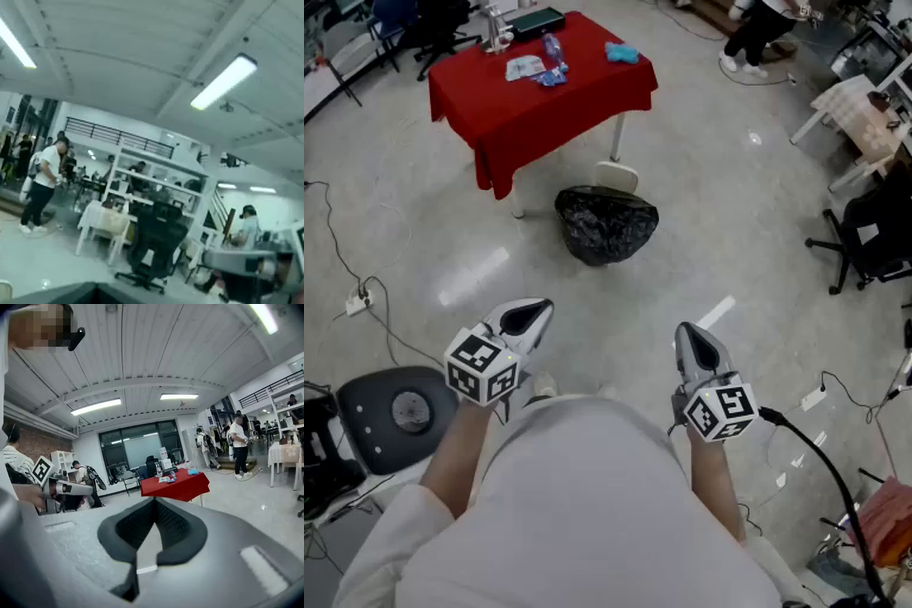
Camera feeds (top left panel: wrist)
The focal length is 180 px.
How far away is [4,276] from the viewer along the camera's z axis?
1033 millimetres

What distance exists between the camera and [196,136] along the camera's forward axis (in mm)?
4354

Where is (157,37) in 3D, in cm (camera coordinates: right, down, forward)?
(13.5, -138.0, 215.1)

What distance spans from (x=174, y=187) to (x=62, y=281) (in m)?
2.62

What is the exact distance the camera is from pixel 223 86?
6.991 feet

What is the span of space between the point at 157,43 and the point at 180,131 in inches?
90.47

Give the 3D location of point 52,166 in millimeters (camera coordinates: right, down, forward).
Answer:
(-1448, 166, 2396)

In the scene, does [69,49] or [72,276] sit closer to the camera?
[72,276]

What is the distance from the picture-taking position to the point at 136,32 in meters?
2.12

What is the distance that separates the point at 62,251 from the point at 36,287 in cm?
93.9

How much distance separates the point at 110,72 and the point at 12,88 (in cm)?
265.0

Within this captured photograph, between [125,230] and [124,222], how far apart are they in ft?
0.40

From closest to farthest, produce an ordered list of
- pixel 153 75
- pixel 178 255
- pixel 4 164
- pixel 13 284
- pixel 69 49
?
pixel 13 284 < pixel 178 255 < pixel 69 49 < pixel 153 75 < pixel 4 164

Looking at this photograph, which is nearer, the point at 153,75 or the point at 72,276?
the point at 72,276

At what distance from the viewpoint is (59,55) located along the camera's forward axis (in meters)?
2.66

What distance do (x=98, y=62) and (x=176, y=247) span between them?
289.8 cm

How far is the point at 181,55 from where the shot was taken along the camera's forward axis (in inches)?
93.53

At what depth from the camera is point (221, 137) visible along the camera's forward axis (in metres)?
4.47

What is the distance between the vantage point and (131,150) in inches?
137.69

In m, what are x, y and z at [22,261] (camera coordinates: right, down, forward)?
(-1.434, 1.226, 1.411)

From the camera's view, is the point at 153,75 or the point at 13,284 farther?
the point at 153,75

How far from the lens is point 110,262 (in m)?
2.24

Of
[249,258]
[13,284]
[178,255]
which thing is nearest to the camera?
[249,258]
